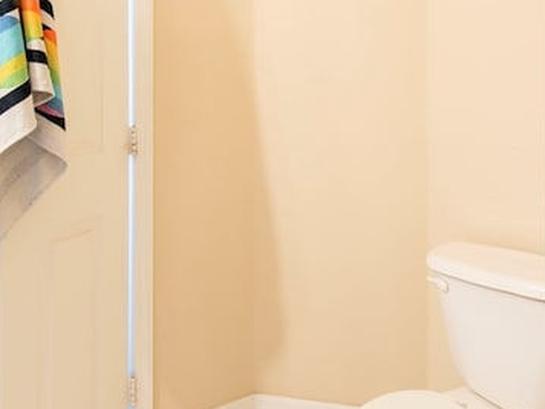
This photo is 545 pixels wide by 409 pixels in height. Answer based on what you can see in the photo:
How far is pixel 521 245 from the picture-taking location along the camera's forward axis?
48.9 inches

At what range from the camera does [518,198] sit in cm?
124

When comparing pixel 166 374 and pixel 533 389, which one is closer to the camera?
pixel 533 389

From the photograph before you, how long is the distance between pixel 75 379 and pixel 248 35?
1.17 metres

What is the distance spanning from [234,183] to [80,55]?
63 cm

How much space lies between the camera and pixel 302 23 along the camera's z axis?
1516 mm

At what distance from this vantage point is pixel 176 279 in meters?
1.53

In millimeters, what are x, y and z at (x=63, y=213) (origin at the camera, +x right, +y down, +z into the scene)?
(-529, 18, 1219)

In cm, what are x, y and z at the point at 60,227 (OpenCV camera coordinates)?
(-53, 5, 122)

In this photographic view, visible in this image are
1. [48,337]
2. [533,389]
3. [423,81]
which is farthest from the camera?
[423,81]

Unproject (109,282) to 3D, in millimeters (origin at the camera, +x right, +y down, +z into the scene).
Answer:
(-464, 219, 1381)

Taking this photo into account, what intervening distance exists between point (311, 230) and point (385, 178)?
1.04 ft

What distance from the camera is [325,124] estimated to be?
1543 mm

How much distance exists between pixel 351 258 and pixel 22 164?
3.34ft

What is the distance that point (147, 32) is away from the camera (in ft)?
4.48

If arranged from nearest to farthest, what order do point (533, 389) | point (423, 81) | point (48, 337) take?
point (533, 389) → point (48, 337) → point (423, 81)

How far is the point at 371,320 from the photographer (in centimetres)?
158

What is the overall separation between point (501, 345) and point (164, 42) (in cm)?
129

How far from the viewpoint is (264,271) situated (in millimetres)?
1666

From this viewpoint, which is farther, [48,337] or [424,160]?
[424,160]

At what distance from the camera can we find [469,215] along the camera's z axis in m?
1.36

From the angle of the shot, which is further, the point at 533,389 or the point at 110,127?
the point at 110,127

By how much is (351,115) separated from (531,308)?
82cm
